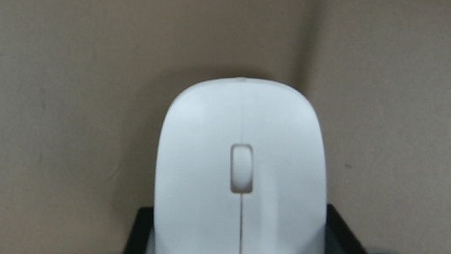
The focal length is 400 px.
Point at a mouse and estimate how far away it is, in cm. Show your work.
Location: (241, 195)
Opposite edges: (155, 183), (325, 183)
Size in pixels = 325 − 155 = 170 px
True size ≈ 5.7 cm
Distance = focal length × true size ÷ size in pixels = 400 × 5.7 ÷ 170 = 13.4 cm
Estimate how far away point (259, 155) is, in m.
0.14
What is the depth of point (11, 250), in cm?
16.4
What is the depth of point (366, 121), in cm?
15.1
